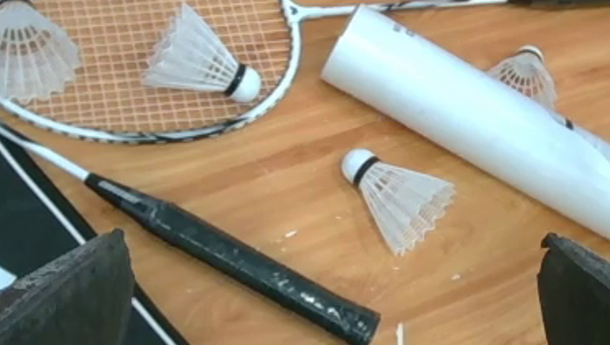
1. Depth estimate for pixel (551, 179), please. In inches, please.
Looks like 20.4 in.
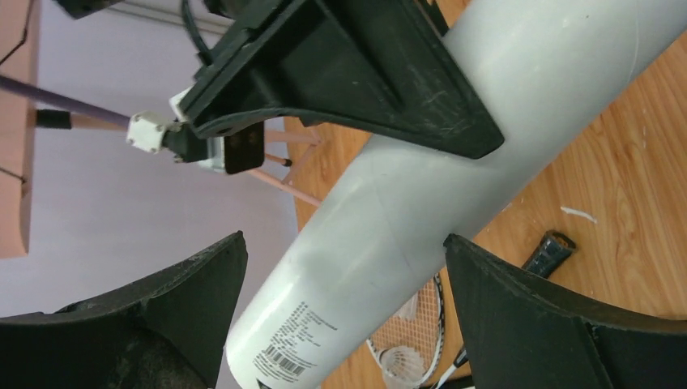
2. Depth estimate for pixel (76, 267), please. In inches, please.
Looks like 23.6 in.
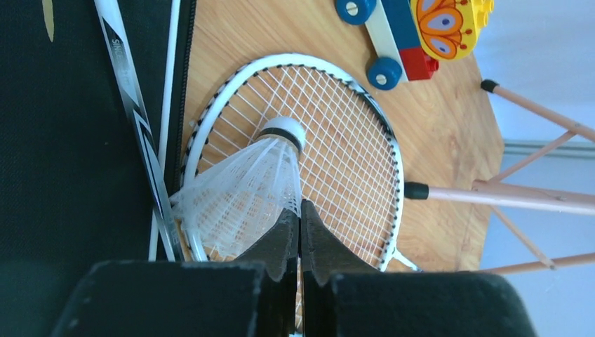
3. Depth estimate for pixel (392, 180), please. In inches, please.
Looks like 12.2 in.
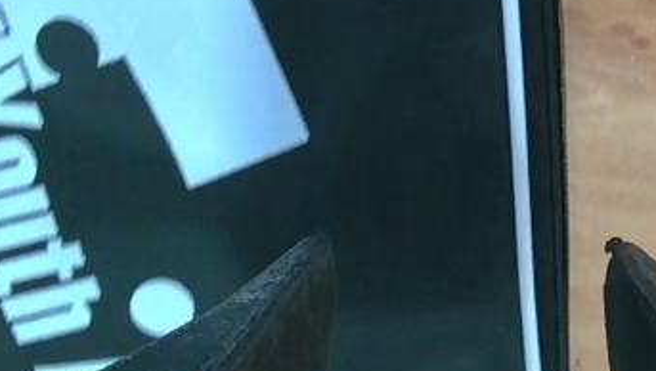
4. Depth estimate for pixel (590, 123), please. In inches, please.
Looks like 7.2 in.
